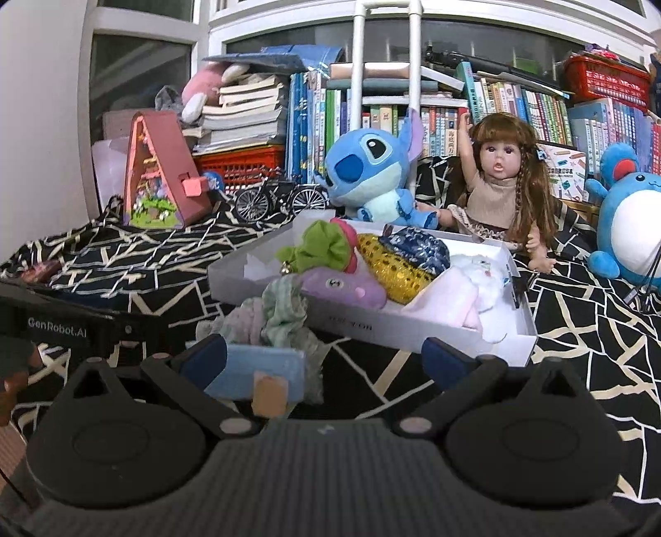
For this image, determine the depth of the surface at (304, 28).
27.2 inches
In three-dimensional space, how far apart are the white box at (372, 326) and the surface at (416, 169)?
14.8 inches
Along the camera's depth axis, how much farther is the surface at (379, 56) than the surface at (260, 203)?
5.1 inches
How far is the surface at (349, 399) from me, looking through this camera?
7.4 inches
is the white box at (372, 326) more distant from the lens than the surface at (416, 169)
nope
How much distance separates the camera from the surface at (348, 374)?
8.3 inches
